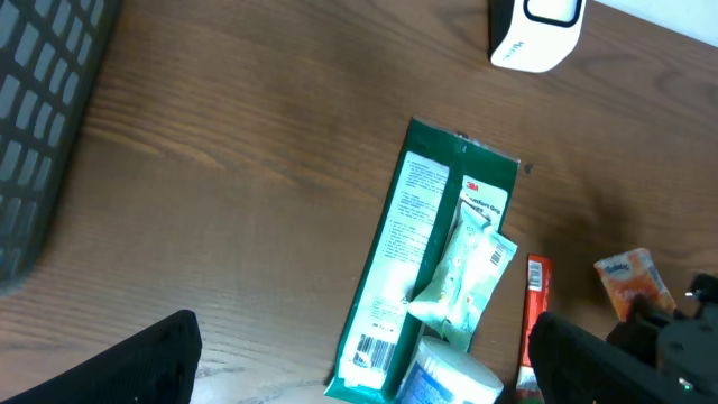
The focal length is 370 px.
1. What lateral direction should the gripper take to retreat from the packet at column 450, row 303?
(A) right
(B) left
(B)
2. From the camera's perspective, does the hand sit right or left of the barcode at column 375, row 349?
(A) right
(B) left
(B)
